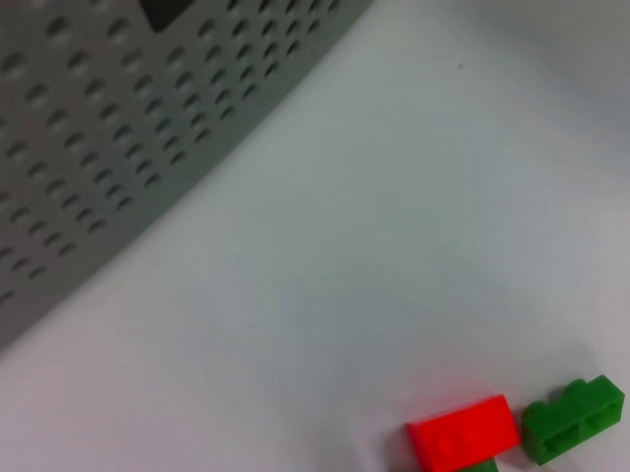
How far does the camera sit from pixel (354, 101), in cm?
About 22.6 cm from the camera.
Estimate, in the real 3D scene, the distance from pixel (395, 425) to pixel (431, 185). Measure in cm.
Estimated: 8.5 cm.
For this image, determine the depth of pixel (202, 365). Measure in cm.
Roughly 19.9 cm.
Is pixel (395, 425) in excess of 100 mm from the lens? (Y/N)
Y.
